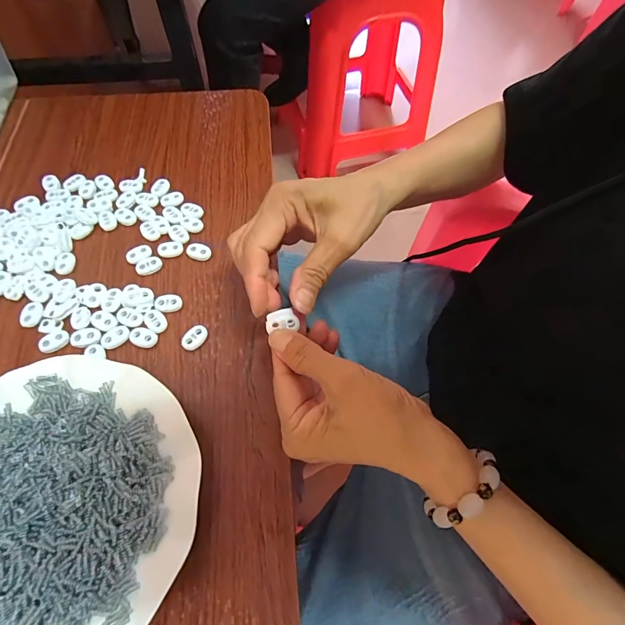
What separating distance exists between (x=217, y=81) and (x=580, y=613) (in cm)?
94.8

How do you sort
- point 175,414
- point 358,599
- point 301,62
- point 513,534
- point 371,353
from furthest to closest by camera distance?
point 301,62 → point 371,353 → point 358,599 → point 175,414 → point 513,534

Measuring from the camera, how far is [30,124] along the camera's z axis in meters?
0.417

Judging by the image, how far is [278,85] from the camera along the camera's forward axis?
3.484 ft

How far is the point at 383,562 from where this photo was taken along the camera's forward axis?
1.121 feet

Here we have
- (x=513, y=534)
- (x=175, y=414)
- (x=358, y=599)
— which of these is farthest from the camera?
(x=358, y=599)

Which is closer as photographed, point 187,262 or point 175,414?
point 175,414

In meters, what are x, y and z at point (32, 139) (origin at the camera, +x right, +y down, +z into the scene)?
(-0.311, -0.192, 0.407)

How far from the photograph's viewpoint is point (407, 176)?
28.9cm

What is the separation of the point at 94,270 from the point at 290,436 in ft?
0.792

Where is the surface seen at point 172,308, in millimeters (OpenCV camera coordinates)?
(-119, -4, 311)

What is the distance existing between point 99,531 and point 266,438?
0.113m

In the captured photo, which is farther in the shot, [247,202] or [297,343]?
[247,202]

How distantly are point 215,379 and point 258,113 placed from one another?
0.327 metres

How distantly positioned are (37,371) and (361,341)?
12.49 inches

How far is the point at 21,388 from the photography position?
261mm

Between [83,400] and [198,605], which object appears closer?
[198,605]

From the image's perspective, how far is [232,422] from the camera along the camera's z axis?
27.1cm

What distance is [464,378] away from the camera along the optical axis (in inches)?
15.97

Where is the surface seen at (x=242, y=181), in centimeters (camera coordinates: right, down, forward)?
(-7.3, -13.8, 38.7)

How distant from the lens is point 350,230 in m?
0.249

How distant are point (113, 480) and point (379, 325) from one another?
315 mm

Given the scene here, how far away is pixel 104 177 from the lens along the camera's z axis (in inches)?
14.77
